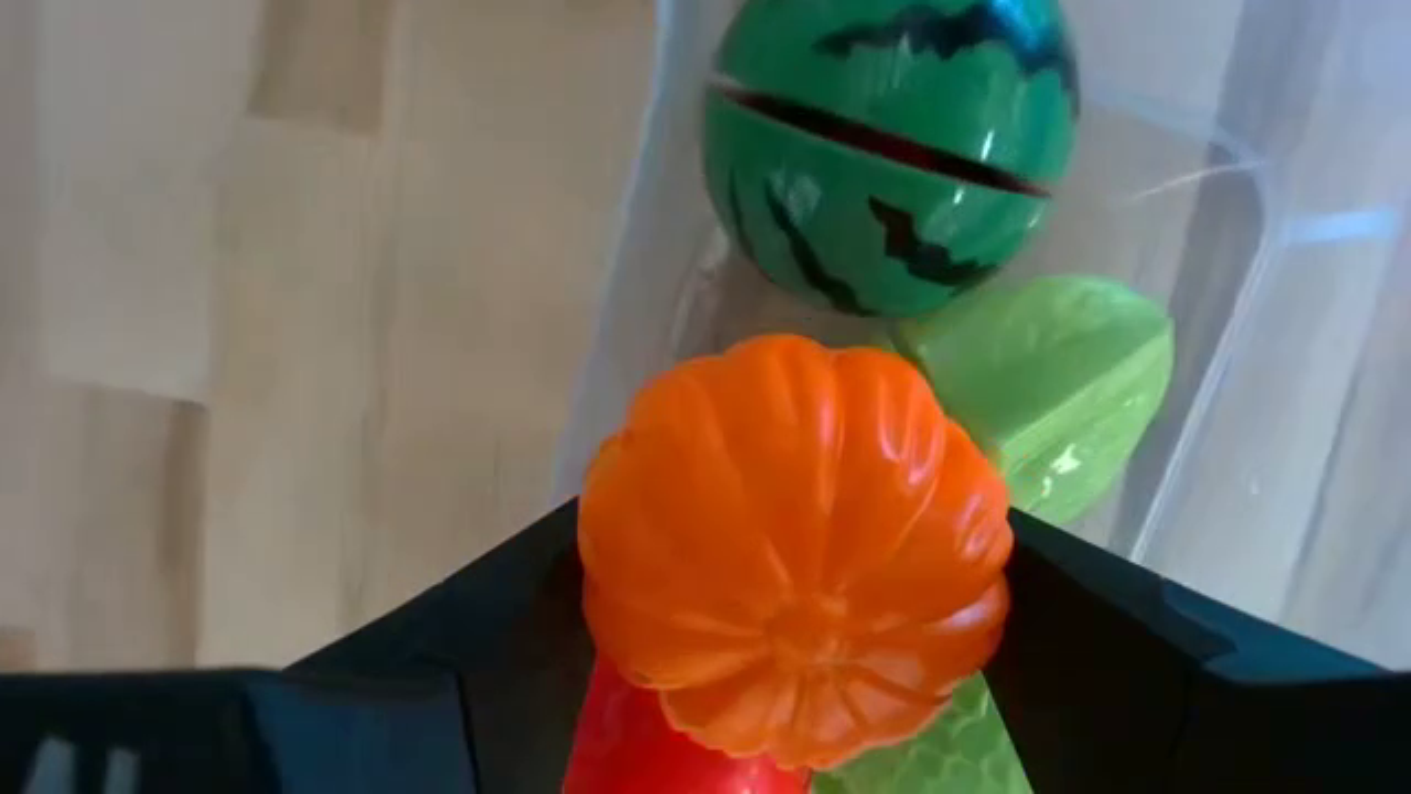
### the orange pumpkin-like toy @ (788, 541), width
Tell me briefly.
The estimated width of the orange pumpkin-like toy @ (788, 541) is 0.049 m.

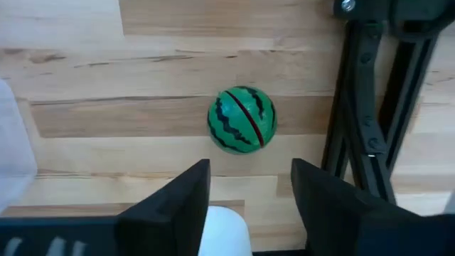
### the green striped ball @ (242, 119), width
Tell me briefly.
The estimated width of the green striped ball @ (242, 119) is 0.057 m.

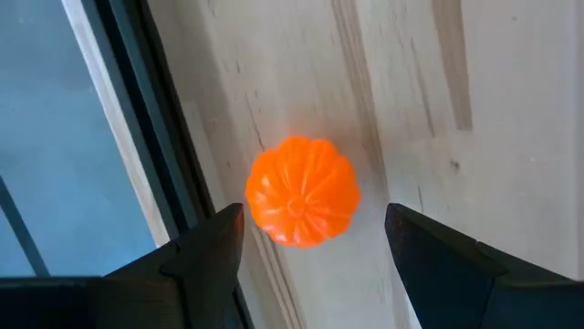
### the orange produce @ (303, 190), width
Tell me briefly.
The estimated width of the orange produce @ (303, 190) is 0.049 m.

